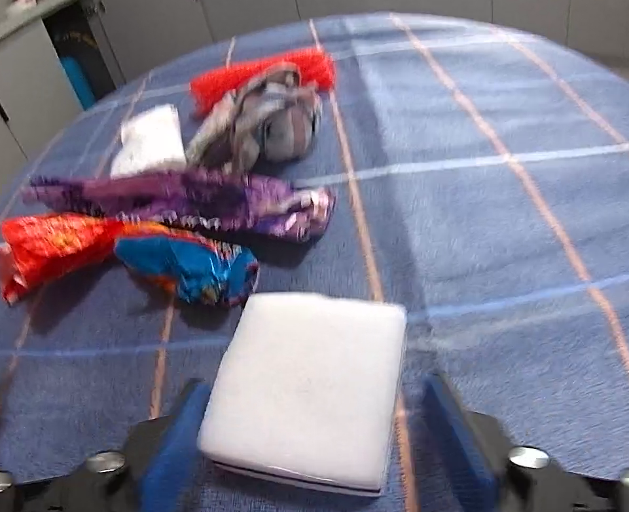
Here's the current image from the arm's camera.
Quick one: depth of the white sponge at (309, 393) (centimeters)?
Roughly 10.6 centimeters from the viewpoint.
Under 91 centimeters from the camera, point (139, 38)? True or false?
False
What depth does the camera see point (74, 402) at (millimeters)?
Looks like 141 millimeters.
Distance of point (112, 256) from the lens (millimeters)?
Depth: 202 millimeters.
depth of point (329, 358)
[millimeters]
Somewhere near 112 millimeters.
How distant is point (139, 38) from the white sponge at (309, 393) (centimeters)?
~183.9 centimeters
